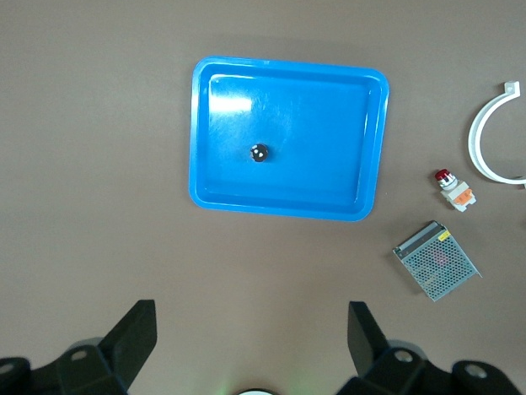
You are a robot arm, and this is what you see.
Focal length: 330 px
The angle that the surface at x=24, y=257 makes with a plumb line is 90 deg.
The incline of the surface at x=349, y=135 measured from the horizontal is 1 deg.
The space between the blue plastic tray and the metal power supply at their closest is 9.5cm.
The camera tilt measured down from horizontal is 78 deg.
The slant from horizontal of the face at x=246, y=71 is 63 deg.
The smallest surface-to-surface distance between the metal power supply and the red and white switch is 3.7cm.
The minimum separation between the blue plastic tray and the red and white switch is 11.1cm.
